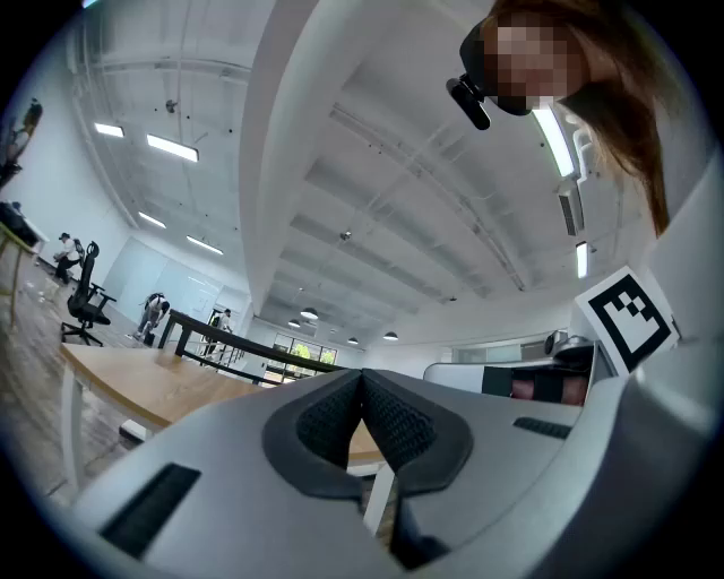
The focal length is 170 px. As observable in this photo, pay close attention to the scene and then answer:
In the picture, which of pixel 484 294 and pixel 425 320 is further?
pixel 425 320

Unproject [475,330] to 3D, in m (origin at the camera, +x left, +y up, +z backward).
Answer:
(-3.535, -1.357, -4.661)

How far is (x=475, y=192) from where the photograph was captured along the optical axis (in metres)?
2.196

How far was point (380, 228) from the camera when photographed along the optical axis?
135.57 inches

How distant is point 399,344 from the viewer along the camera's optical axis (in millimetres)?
6359

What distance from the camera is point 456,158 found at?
6.016 ft

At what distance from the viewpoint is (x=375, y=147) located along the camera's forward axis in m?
1.815

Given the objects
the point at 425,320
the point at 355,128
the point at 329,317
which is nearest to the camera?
the point at 355,128

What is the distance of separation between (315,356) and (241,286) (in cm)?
374.1

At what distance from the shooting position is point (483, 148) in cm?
159.6

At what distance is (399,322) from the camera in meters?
6.666

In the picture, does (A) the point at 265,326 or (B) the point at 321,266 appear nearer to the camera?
(B) the point at 321,266

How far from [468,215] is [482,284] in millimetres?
2857

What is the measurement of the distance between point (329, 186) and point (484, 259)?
370.3cm

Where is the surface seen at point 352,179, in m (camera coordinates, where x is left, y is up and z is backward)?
(0.153, 1.790, -2.559)

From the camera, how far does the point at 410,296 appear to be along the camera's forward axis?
18.498 ft

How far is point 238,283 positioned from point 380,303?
4.822 metres
